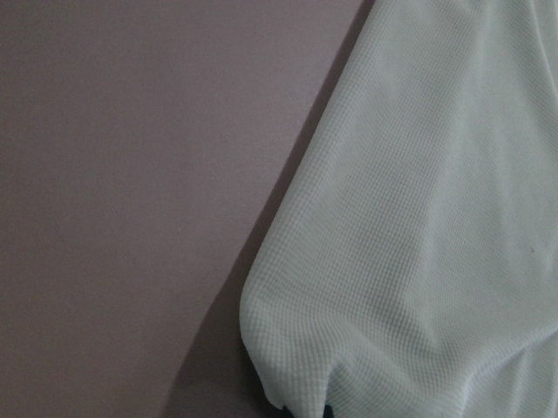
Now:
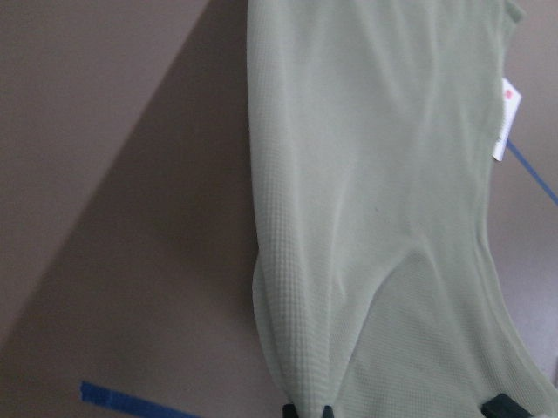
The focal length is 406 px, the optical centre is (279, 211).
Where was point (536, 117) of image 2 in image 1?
out of view
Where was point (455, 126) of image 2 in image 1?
out of view
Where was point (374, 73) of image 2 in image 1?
out of view
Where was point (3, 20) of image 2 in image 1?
out of view
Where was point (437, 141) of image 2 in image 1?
out of view
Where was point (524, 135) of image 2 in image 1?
out of view
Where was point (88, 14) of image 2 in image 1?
out of view
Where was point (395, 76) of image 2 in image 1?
out of view
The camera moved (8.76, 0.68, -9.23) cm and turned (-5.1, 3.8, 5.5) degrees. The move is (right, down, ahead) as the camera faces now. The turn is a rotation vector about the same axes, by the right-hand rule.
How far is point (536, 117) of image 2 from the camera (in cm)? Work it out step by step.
Match in image 1: out of view, so can't triangulate
Depth by eye ≈ 58.4 cm
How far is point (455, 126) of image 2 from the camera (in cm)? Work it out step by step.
Match in image 1: out of view, so can't triangulate
Depth by eye ≈ 44.9 cm
